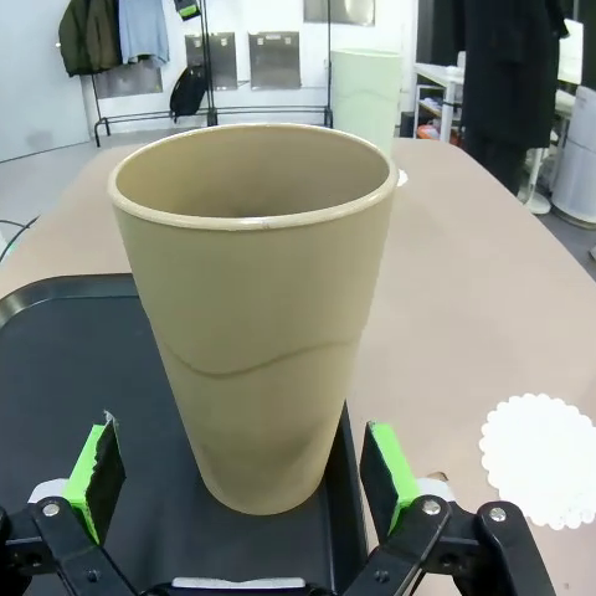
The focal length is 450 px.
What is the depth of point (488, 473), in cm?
20.8
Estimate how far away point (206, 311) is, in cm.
11.3
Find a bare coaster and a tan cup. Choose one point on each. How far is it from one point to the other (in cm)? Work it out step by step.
Bare coaster: at (548, 460), depth ≈ 20.7 cm
Tan cup: at (256, 335), depth ≈ 11.7 cm
Difference across the image ≈ 19.3 cm
Depth difference = 20.7 - 11.7 = 9.0 cm
Straight-line distance = √(difference across the image² + depth difference²) = √(19.3² + 9.0²) = 21.3 cm
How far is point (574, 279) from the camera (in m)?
0.343
